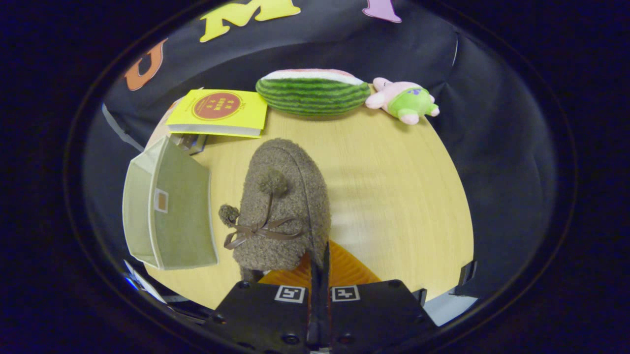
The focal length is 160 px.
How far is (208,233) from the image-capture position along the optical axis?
0.834 ft

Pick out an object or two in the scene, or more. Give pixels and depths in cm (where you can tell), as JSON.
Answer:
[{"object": "yellow book", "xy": [217, 113], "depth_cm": 30.2}, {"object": "grey-green storage box", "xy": [169, 211]}, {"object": "plush watermelon slice", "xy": [313, 92], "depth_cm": 29.6}, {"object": "wooden table", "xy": [398, 196], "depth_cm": 30.0}, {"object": "fuzzy brown shoe", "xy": [282, 207], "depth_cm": 11.8}]

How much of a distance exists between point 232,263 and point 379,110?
1.929 ft

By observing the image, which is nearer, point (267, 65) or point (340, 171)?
point (340, 171)

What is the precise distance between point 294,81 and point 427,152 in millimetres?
383

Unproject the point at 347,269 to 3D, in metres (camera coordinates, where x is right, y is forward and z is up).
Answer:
(0.020, 0.094, -0.074)

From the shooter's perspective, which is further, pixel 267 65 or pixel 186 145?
pixel 267 65

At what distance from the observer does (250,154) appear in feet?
1.174

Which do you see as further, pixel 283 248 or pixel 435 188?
pixel 435 188

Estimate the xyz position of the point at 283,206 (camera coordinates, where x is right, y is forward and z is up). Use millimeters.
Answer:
(-28, 118, -24)

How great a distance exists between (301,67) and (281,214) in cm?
61.1

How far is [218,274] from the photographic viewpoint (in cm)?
21.8

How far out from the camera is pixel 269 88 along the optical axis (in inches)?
12.01

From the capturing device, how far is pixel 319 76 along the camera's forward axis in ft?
0.906

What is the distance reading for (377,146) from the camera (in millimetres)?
361

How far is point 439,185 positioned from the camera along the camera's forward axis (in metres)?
0.303

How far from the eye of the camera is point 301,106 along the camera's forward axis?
33.8 centimetres

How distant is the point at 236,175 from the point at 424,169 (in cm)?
44.7
